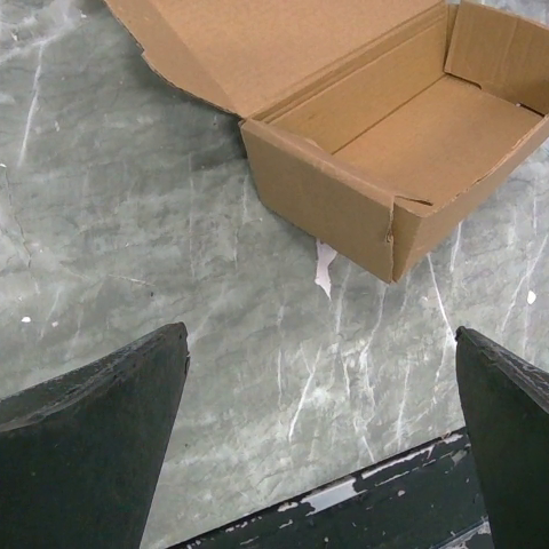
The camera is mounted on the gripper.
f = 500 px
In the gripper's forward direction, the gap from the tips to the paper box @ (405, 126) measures 7.6 in.
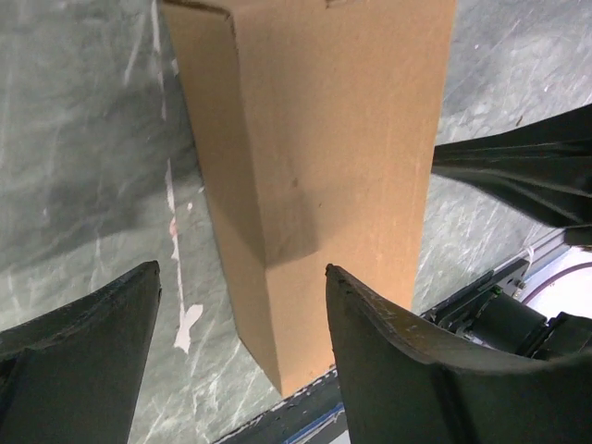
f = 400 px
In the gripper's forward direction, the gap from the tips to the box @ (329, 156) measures 1.1 in.
